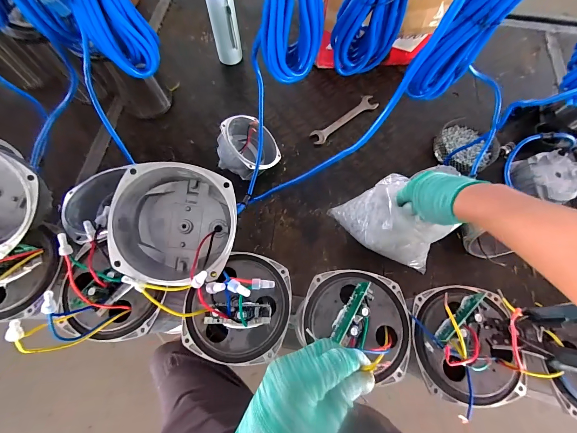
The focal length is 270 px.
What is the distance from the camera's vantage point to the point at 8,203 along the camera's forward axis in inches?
14.32

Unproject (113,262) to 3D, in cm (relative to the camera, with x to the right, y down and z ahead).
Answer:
(-18.7, 4.9, 29.3)

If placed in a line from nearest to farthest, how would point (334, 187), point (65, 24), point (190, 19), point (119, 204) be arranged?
point (119, 204) → point (65, 24) → point (334, 187) → point (190, 19)

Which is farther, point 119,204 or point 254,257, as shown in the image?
point 254,257

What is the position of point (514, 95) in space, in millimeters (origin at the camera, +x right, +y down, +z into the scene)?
(692, -371, 835)

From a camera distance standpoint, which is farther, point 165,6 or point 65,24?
point 165,6

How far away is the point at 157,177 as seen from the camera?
344 millimetres

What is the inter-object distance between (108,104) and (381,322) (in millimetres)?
764

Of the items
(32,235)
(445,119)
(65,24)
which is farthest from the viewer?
(445,119)

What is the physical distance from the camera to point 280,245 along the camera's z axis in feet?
2.005

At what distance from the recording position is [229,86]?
76.7 cm

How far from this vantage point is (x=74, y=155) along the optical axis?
681mm

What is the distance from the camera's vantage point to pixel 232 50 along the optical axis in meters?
0.750

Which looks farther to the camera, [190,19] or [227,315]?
[190,19]

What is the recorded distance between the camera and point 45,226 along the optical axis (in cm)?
37.0

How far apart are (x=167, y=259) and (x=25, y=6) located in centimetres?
37.5

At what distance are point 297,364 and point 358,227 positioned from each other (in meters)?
0.364

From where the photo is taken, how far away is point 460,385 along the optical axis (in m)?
0.310

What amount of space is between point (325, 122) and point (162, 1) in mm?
691

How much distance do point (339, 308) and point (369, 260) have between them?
0.275 m

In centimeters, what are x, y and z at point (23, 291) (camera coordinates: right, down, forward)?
(-33.8, 9.6, 34.9)

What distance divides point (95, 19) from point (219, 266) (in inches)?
13.47

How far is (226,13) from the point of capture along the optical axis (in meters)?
0.662
